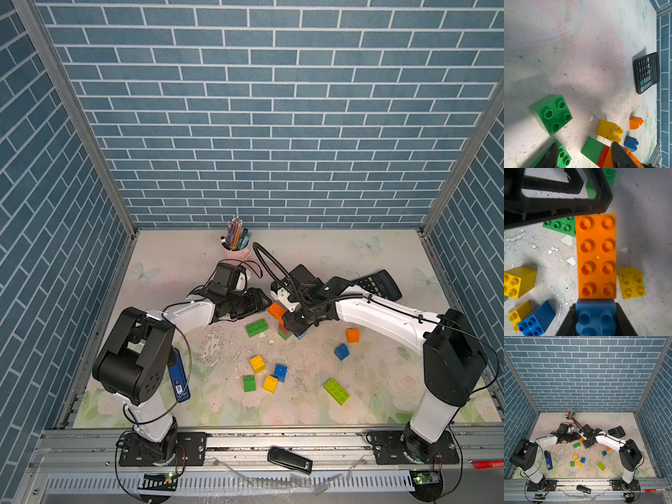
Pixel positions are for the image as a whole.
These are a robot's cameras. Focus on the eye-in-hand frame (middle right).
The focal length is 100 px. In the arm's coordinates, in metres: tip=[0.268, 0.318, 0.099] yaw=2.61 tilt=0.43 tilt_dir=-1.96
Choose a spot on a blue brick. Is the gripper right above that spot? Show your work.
Blue brick: pixel (595, 318)
Spot straight below the gripper: (593, 307)
Offset right in the image ≈ 0.003 m
Offset up in the image ≈ 0.002 m
Image right, in the arm's axes = (cos(yaw), sin(yaw)) = (cos(2.61), sin(2.61)) = (-0.862, 0.507)
Image up, in the arm's axes = (-sin(yaw), cos(yaw)) = (-0.507, -0.862)
Move = offset right * image right + offset up * image up = 0.003 * (-0.862, 0.507) + 0.002 * (-0.507, -0.862) = (-0.004, 0.000) m
New position = tip + move = (0.268, 0.318) + (-0.004, 0.000) = (0.264, 0.318) m
Distance to move = sqrt((-0.004)^2 + 0.000^2) = 0.004 m
Lined up (within 0.02 m)? 0.004 < 0.02, so yes
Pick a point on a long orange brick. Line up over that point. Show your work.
Long orange brick: pixel (596, 257)
Spot straight below the gripper: (593, 307)
Offset right in the image ≈ 0.003 m
Offset up in the image ≈ 0.045 m
Image right, in the arm's axes = (cos(yaw), sin(yaw)) = (cos(2.61), sin(2.61)) = (-0.862, 0.507)
Image up, in the arm's axes = (-sin(yaw), cos(yaw)) = (-0.507, -0.862)
Move = offset right * image right + offset up * image up = 0.003 * (-0.862, 0.507) + 0.045 * (-0.507, -0.862) = (-0.025, -0.037) m
New position = tip + move = (0.268, 0.318) + (-0.025, -0.037) = (0.243, 0.281) m
Distance to move = sqrt((-0.025)^2 + (-0.037)^2) = 0.045 m
Already lined up (within 0.02 m)? 0.045 >= 0.02, so no
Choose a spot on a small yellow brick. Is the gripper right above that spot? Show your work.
Small yellow brick: pixel (631, 282)
Spot straight below the gripper: (593, 307)
Offset right in the image ≈ 0.048 m
Offset up in the image ≈ 0.006 m
Image right, in the arm's axes = (cos(yaw), sin(yaw)) = (cos(2.61), sin(2.61)) = (-0.862, 0.507)
Image up, in the arm's axes = (-sin(yaw), cos(yaw)) = (-0.507, -0.862)
Move = offset right * image right + offset up * image up = 0.048 * (-0.862, 0.507) + 0.006 * (-0.507, -0.862) = (-0.044, 0.019) m
New position = tip + move = (0.268, 0.318) + (-0.044, 0.019) = (0.224, 0.337) m
Distance to move = sqrt((-0.044)^2 + 0.019^2) = 0.048 m
Lined up (within 0.02 m)? 0.048 >= 0.02, so no
